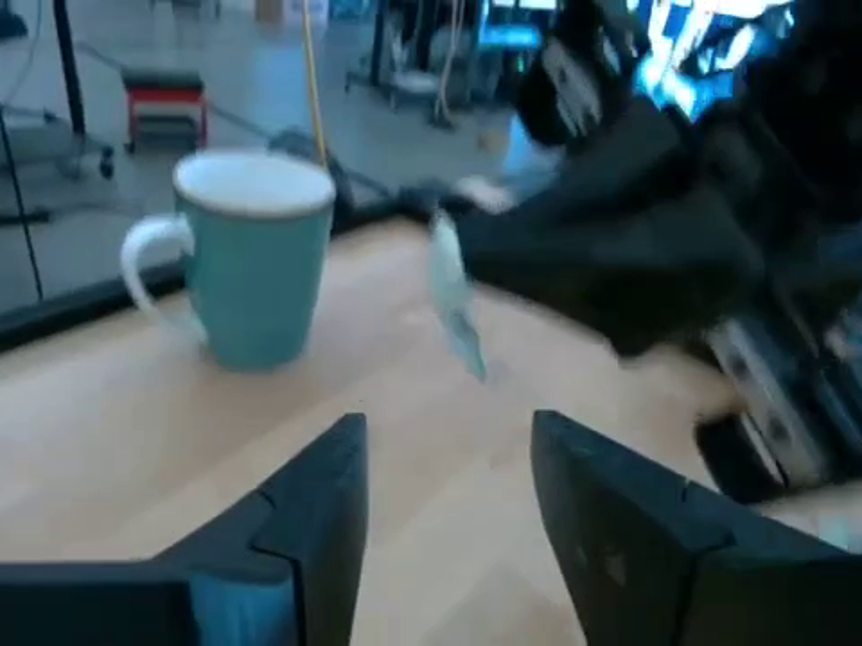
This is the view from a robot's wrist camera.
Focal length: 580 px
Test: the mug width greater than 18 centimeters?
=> No.
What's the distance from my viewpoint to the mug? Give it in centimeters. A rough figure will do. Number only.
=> 31
